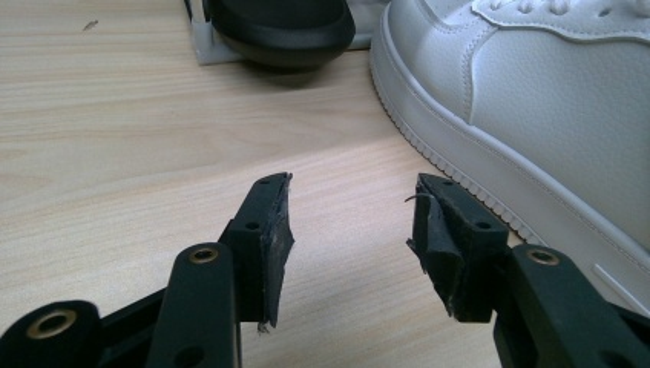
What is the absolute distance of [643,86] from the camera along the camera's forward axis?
10.7 centimetres

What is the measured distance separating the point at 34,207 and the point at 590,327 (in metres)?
0.178

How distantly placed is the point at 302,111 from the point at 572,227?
143 mm

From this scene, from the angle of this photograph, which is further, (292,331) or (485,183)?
(485,183)

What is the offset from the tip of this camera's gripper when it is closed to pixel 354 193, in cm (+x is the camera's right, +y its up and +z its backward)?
(0.5, 0.1, -4.9)

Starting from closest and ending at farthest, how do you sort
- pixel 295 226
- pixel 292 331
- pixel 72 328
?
pixel 72 328
pixel 292 331
pixel 295 226

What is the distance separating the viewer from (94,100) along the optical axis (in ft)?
0.593

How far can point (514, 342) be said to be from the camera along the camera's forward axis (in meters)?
0.066

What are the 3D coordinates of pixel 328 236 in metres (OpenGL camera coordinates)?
(0.002, -0.023, -0.144)

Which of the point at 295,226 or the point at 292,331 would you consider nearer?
the point at 292,331

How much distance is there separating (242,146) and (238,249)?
10.8cm

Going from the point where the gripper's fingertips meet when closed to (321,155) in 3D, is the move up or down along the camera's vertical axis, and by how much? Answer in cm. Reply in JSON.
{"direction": "up", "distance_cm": 2.1}

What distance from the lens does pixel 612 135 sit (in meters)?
0.114

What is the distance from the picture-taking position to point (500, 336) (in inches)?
2.74

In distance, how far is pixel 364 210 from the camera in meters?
0.156

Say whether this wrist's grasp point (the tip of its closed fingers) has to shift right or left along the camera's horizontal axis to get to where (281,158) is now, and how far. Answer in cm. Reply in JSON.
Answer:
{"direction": "left", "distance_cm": 3.2}

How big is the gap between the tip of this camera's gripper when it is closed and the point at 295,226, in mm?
42

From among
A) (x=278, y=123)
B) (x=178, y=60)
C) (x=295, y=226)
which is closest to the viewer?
(x=295, y=226)

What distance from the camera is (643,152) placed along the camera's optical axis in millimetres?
107

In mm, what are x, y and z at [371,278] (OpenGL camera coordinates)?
(20, -38, -134)

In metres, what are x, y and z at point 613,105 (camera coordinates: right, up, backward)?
(0.100, 0.027, -0.113)

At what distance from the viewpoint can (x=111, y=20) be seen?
0.237 m

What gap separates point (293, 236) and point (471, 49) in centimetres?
12.1

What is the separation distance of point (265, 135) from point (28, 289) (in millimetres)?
115

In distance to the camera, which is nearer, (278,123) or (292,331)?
(292,331)

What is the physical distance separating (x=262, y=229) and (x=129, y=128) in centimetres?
13.6

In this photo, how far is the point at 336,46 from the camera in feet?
0.629
